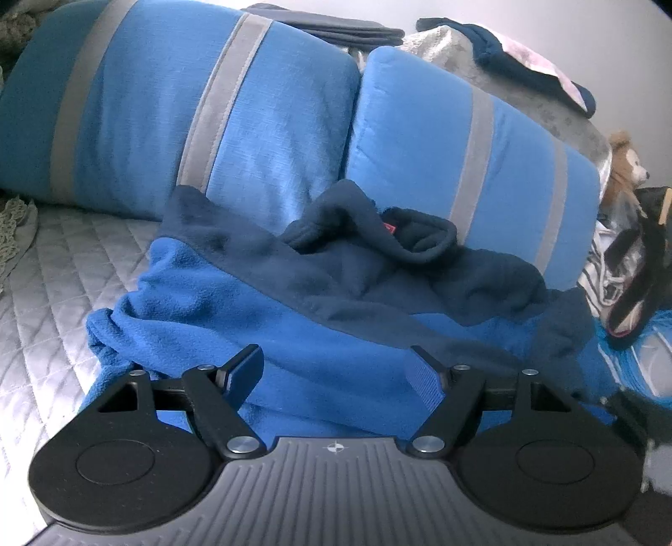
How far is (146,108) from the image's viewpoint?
0.29m

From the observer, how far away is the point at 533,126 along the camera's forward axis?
1.441ft

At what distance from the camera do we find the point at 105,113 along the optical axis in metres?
0.27

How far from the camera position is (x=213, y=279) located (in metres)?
0.24

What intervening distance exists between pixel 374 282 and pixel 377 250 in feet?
0.13

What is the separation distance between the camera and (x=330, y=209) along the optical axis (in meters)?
0.35

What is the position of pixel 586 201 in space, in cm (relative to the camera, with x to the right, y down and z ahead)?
(54.1, -17.1, 48.7)

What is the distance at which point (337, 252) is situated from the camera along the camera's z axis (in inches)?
15.31

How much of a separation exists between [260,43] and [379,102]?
0.19 m

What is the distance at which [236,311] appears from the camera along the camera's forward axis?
245mm

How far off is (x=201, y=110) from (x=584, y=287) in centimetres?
81.4

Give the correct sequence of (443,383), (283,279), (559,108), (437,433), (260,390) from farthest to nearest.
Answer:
(559,108) > (283,279) > (260,390) > (443,383) > (437,433)

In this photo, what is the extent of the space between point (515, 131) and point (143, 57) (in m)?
0.58

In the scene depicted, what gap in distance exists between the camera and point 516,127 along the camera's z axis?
1.396ft

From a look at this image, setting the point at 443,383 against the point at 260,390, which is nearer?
the point at 443,383

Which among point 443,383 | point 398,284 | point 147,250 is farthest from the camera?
point 398,284

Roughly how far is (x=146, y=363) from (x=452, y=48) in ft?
2.22

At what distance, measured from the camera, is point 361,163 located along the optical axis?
416mm

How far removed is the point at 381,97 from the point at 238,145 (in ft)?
0.70

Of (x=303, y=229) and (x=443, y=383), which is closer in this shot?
(x=443, y=383)

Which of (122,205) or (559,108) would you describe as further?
(559,108)

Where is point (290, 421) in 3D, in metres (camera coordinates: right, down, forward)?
(-0.032, 0.100, 0.206)

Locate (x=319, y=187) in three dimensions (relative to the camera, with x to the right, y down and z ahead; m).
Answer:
(-0.020, -0.123, 0.398)
